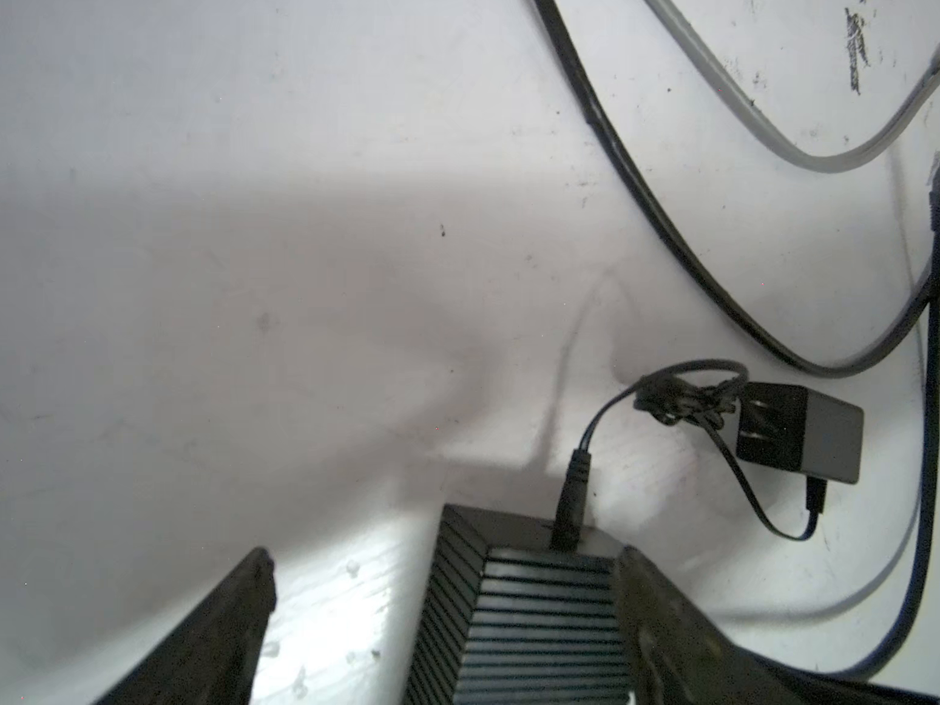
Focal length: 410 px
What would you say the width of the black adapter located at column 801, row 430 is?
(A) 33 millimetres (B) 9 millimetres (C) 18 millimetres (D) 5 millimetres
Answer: A
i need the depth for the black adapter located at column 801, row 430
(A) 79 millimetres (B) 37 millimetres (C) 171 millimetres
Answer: C
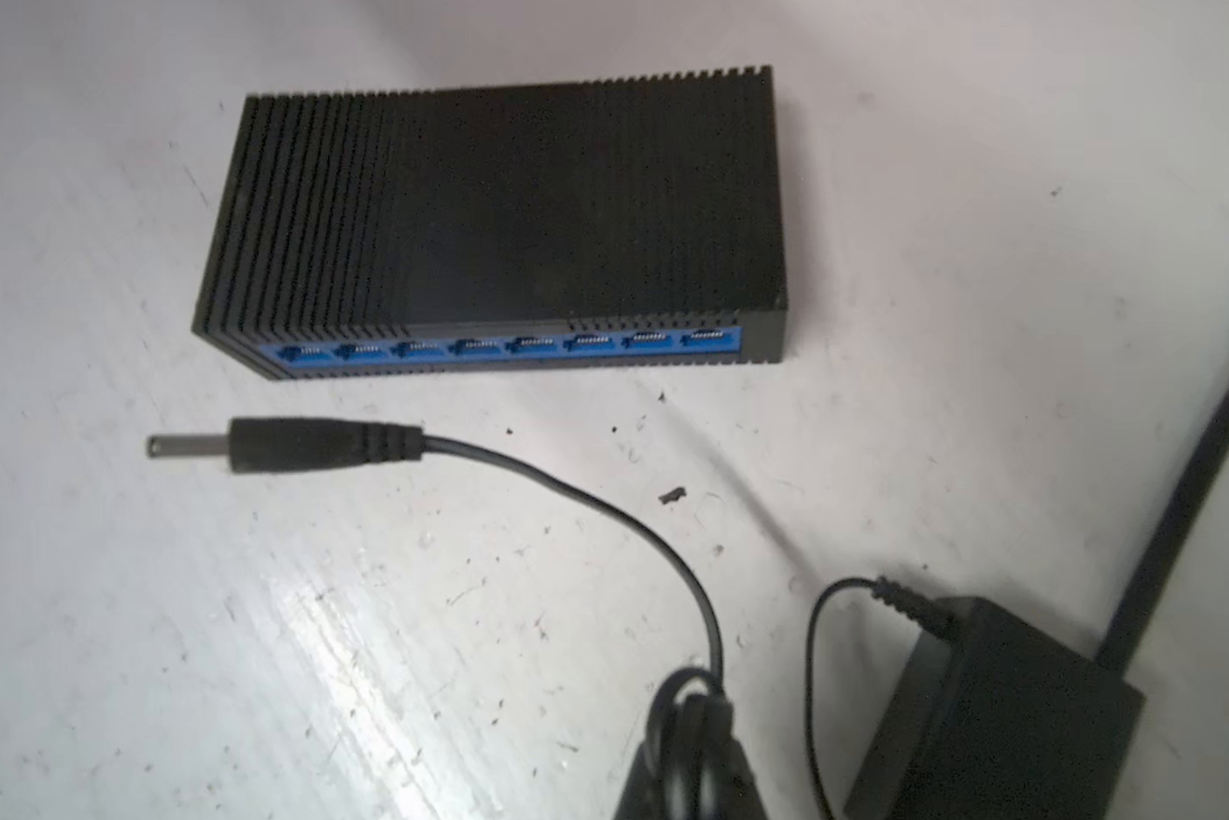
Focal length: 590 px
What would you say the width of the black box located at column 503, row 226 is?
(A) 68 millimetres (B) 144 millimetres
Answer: A
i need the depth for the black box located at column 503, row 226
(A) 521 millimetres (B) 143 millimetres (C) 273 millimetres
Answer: B
